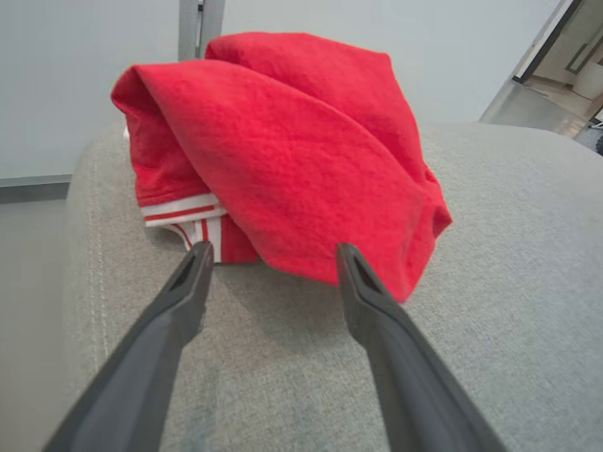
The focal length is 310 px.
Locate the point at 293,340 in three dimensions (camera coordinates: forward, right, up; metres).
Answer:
(0.189, -0.005, -0.070)

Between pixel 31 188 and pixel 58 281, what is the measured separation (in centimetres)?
28.3

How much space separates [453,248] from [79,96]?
2.084 feet

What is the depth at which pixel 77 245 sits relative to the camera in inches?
9.18

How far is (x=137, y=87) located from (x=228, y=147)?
0.227 feet

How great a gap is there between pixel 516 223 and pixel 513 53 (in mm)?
919

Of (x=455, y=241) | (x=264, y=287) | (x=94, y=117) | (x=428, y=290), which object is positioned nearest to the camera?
(x=264, y=287)

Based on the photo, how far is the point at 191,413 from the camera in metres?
0.15

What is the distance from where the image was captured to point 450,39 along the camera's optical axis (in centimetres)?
83.0

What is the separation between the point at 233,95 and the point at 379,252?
0.10 meters

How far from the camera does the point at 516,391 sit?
0.21m

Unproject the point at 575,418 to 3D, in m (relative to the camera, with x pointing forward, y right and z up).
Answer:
(0.208, 0.175, -0.123)

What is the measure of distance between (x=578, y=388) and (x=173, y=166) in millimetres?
311

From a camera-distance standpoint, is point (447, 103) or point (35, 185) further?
point (447, 103)

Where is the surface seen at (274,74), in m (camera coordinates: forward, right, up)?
(0.161, -0.014, 0.080)

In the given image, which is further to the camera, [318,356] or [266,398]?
[318,356]

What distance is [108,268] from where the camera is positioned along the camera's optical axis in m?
0.21

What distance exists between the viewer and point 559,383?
0.22 meters

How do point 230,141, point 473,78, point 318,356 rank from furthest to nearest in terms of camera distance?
point 473,78, point 318,356, point 230,141

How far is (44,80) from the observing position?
46.3cm

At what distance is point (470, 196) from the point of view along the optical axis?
37.6 centimetres

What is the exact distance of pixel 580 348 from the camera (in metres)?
0.25

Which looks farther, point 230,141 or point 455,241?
point 455,241
